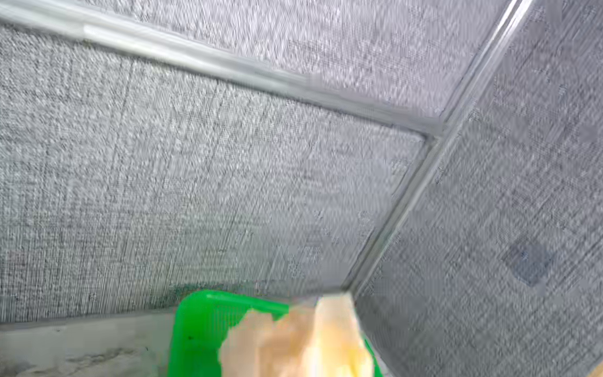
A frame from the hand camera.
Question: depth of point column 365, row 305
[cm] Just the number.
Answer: 97.4

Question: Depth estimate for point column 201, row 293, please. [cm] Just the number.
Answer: 61.9

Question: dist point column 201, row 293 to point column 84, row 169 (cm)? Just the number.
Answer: 27.3

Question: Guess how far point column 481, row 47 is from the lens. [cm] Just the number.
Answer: 75.1

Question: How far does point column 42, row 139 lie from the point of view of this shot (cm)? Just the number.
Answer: 45.4

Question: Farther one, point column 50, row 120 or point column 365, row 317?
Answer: point column 365, row 317

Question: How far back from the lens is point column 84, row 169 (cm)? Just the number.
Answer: 49.9

